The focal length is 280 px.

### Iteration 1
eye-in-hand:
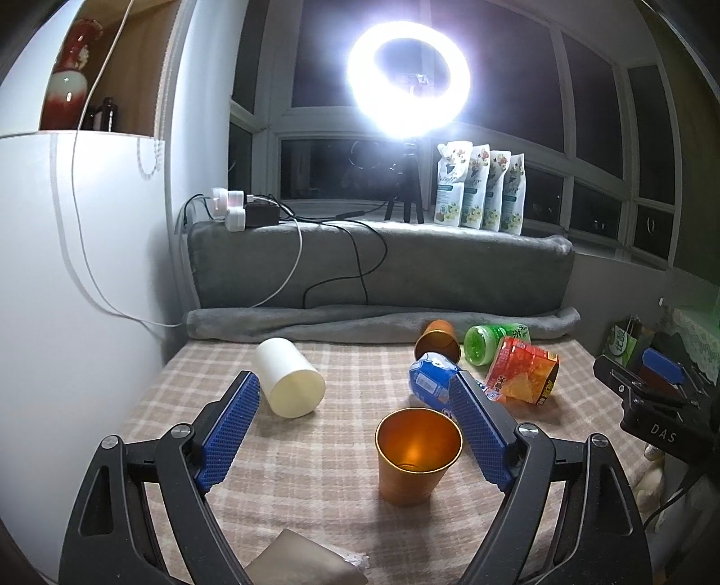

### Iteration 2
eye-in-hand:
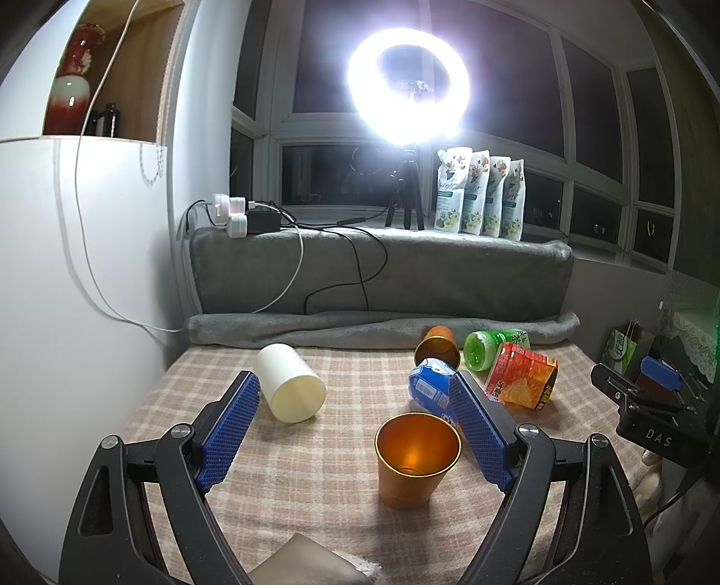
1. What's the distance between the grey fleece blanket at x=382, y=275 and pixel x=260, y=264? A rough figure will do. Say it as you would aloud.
Twenty-two centimetres
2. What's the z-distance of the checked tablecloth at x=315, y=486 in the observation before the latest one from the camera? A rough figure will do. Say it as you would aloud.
Twenty-three centimetres
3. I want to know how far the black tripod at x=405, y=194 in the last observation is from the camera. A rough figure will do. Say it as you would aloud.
Fifty-two centimetres
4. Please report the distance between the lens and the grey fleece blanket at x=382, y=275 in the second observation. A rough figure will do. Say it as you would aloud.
Fifty centimetres
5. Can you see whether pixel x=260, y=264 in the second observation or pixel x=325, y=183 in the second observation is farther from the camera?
Pixel x=325, y=183 in the second observation
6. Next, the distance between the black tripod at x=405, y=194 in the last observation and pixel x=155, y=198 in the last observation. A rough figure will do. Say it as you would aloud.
Forty-nine centimetres
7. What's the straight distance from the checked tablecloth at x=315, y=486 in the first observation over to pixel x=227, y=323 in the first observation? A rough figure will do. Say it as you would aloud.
Thirty-three centimetres
